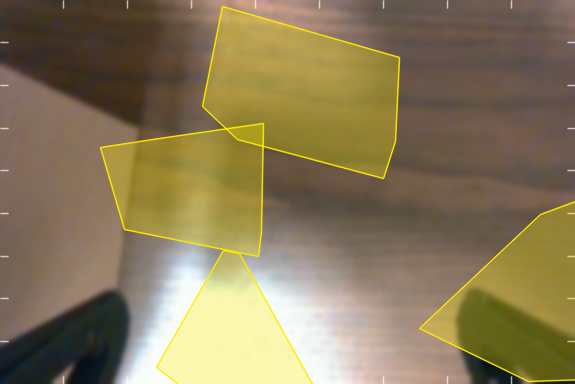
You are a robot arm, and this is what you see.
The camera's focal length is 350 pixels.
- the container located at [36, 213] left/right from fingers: 6.8 centimetres to the left.
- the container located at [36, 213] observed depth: 9.3 centimetres.
